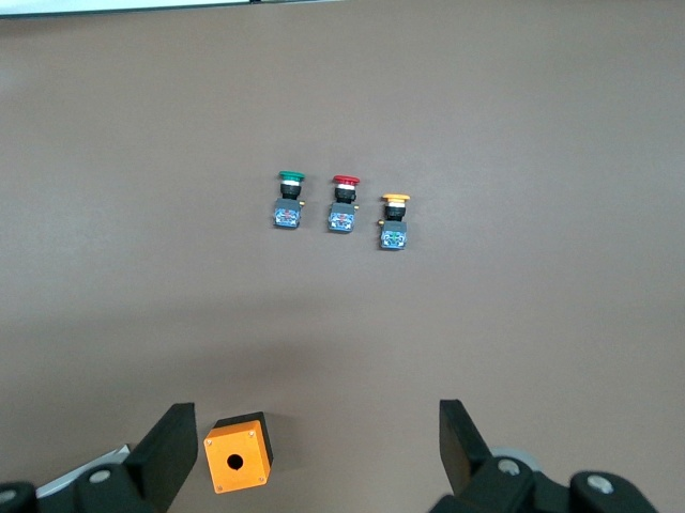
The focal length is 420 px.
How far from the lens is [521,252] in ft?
2.020

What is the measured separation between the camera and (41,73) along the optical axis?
0.597 m

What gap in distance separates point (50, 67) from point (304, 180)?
0.403 metres

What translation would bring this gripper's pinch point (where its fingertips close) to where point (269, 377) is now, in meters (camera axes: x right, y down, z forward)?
(-0.103, 0.120, 0.458)

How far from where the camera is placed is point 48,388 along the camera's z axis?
619mm

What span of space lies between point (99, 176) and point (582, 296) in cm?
74.2

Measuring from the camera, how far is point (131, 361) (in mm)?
618

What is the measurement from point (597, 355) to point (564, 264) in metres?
0.149

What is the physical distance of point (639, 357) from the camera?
62.2 cm

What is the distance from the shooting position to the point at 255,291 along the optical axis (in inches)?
24.23

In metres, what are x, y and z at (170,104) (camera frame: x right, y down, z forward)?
(-0.255, -0.225, 0.601)

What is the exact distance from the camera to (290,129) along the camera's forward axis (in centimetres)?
60.4

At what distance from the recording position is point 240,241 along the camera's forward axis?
2.007 feet

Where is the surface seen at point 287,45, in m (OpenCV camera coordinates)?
(-0.084, -0.309, 0.596)

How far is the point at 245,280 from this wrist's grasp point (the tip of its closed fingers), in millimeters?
472

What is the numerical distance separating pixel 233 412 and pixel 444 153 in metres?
0.499

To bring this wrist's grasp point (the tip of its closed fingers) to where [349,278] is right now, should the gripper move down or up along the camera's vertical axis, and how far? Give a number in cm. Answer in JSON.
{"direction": "up", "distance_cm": 3.0}

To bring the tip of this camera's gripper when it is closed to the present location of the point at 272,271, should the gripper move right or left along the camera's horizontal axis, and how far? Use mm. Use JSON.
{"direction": "left", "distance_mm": 97}

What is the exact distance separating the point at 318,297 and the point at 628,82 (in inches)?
21.84

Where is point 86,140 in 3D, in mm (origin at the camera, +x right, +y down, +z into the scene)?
(-380, -173, 602)

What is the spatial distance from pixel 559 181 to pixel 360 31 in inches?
14.38

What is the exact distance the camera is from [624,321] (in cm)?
62.0
